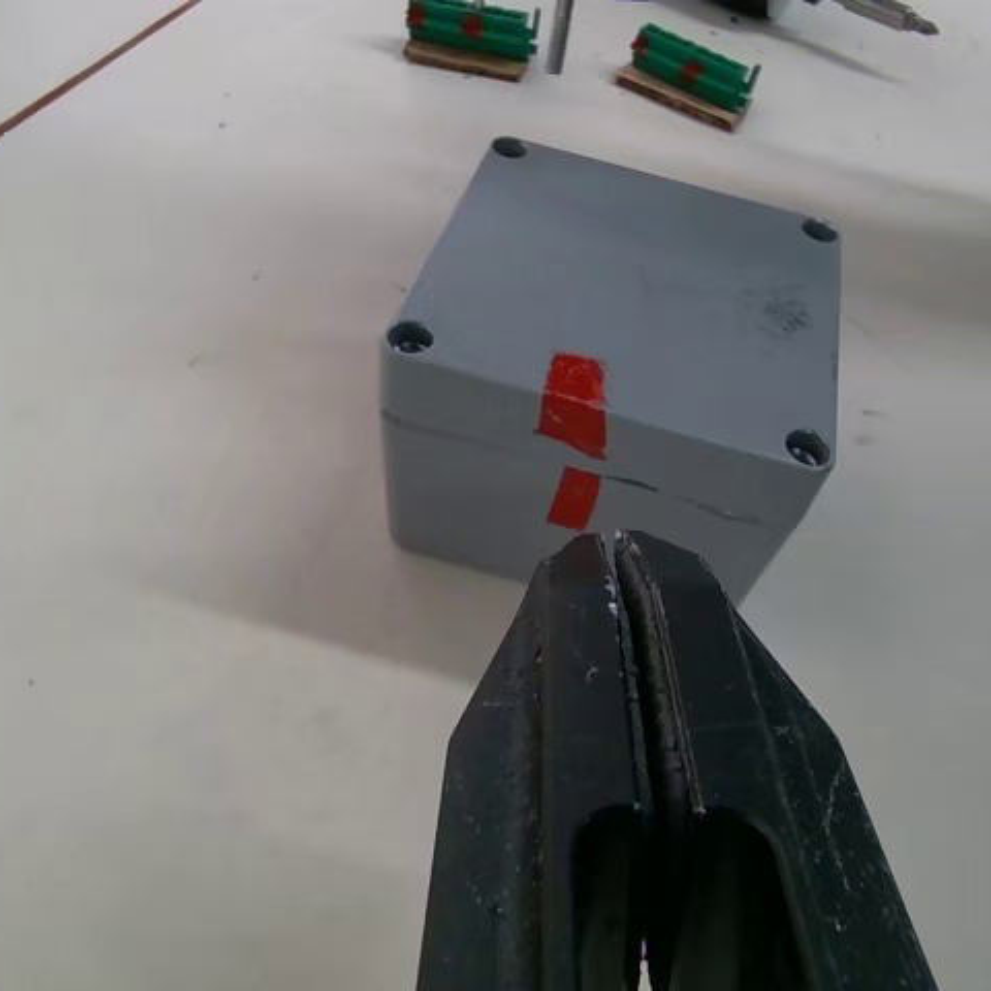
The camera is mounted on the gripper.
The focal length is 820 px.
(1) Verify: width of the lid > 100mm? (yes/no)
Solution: no
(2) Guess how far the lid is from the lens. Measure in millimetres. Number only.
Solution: 147
